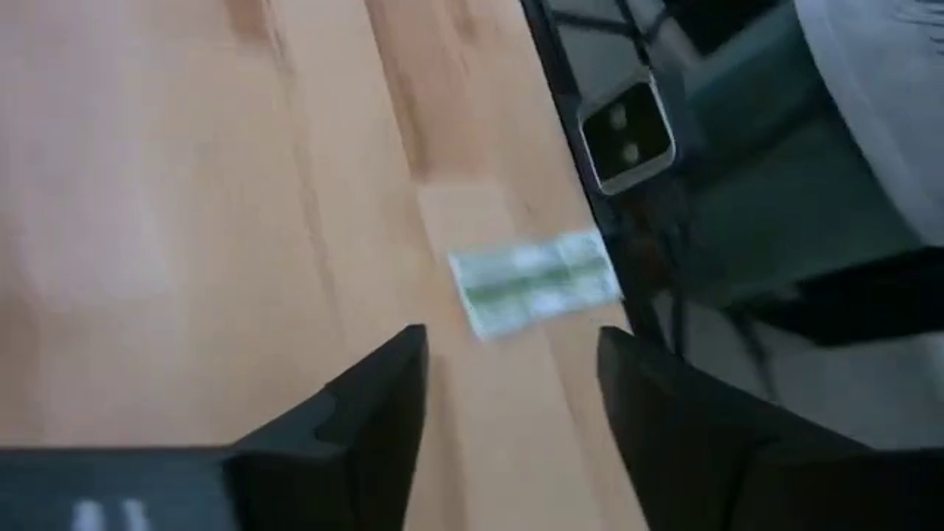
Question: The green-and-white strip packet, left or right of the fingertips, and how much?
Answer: right: 0.5 inches

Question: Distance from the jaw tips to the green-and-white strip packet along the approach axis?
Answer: 3.8 inches

